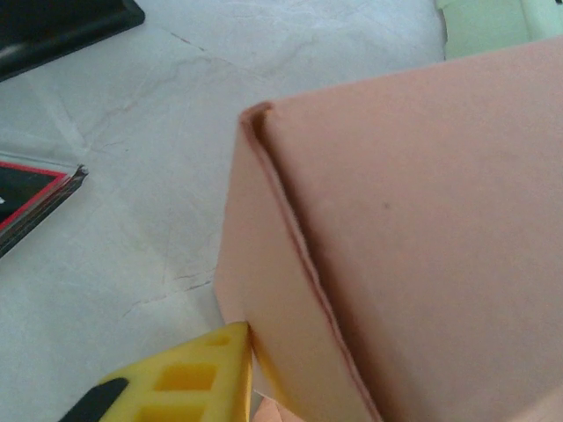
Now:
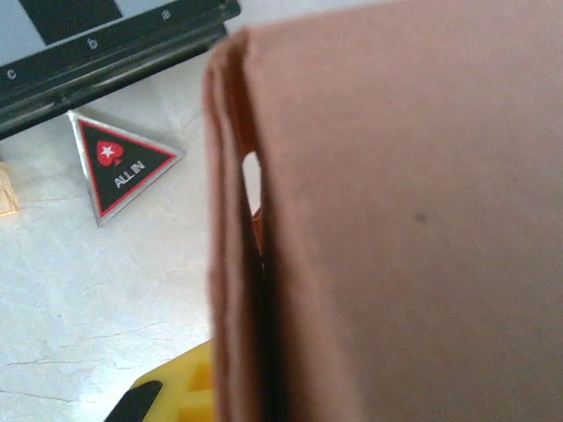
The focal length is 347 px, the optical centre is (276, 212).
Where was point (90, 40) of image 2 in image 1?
out of view
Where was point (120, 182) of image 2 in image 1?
out of view
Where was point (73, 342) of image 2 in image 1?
out of view
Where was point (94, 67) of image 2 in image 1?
out of view
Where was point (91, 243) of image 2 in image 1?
out of view
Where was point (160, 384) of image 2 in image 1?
on the gripper
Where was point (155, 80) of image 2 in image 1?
[31, 78]
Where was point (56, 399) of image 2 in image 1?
out of view
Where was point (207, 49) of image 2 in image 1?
[111, 31]
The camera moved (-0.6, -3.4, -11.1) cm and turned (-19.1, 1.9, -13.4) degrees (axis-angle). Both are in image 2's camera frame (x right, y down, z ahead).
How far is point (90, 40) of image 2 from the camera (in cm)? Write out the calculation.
In image 1: out of view, so can't triangulate
Depth ≈ 16.9 cm
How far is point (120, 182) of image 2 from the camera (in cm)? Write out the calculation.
In image 1: out of view, so can't triangulate
Depth ≈ 20.8 cm
